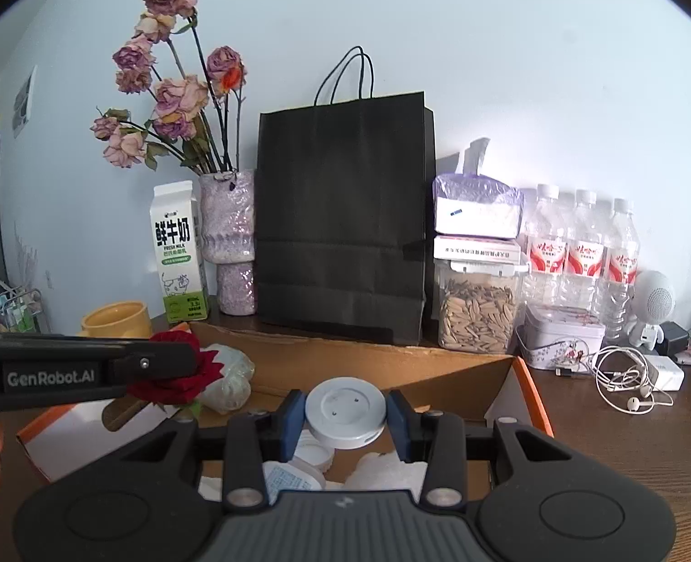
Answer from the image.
**Question:** What's the z-distance of the spot at 315,128 from the camera?
**Answer:** 44.1 cm.

**Question:** Straight-line distance, the spot at 477,59 to the spot at 104,151?
**Answer:** 59.5 cm.

**Question:** please estimate depth for the spot at 373,193
**Answer:** 42.3 cm.

**Question:** the camera and the spot at 321,233 less than 100 cm apart? Reply YES or NO.
**Answer:** YES.

**Question:** what is distance of the spot at 91,332 to the camera
**Answer:** 31.3 cm.

**Question:** How far does the spot at 104,151 lie from the point of view of this shot?
**Answer:** 41.5 cm.

